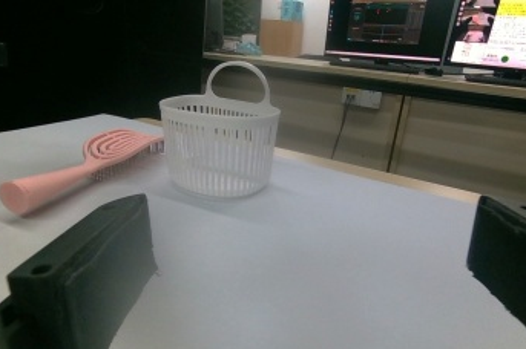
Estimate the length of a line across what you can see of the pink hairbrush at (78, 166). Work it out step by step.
Physical span ≈ 18.7 cm
Opposite edges: (2, 202), (147, 135)
Span in pixels = √((147 - 2)² + (202 - 135)²) = 160 px
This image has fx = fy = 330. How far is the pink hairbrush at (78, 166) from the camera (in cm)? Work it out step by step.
Depth = focal length × physical span / span in pixels = 330 × 18.7 / 160 = 38.6 cm
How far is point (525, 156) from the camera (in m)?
1.300
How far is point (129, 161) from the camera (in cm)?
45.5
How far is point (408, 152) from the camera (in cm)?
150.3
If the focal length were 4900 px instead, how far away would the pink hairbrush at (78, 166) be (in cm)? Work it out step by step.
Depth = focal length × physical span / span in pixels = 4900 × 18.7 / 160 = 572.7 cm
